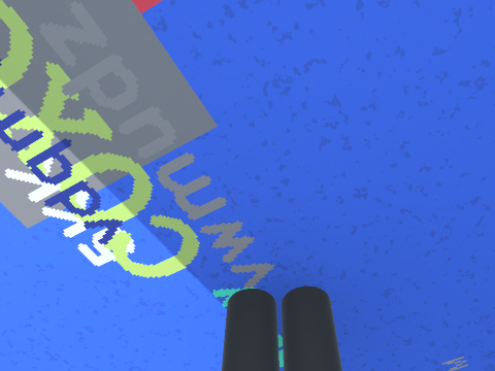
end effector tip to pixel [3, 367] distance:
2.4 inches.
